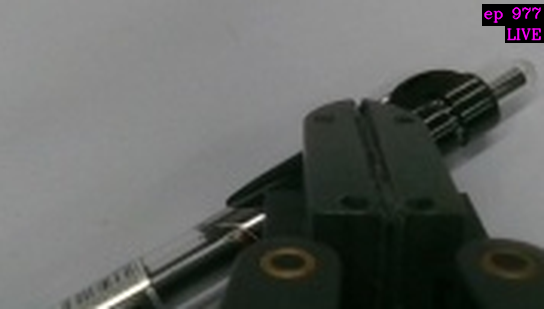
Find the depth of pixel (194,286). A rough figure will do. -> 0.09 meters
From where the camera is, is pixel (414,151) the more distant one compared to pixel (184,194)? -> no
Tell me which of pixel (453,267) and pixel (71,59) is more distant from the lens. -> pixel (71,59)
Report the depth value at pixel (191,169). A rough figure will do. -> 0.13 meters
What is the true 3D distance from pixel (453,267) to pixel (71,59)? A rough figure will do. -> 0.10 meters
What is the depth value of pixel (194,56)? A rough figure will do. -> 0.14 meters
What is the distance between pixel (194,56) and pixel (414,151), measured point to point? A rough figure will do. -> 0.06 meters
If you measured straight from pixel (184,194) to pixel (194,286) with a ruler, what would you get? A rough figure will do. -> 0.03 meters
